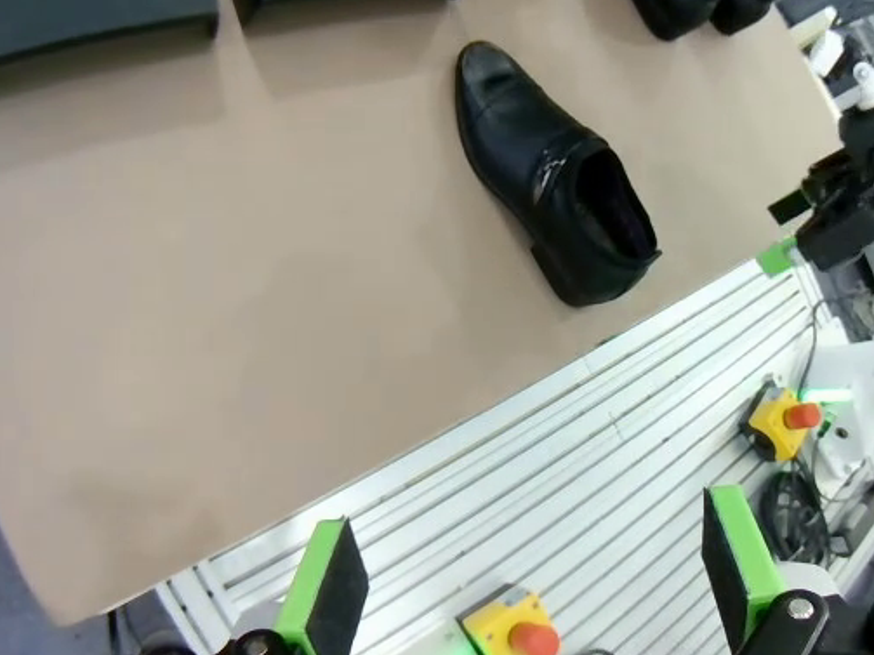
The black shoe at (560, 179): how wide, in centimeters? 10.0 centimeters
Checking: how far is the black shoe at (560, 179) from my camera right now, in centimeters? 50.7 centimeters
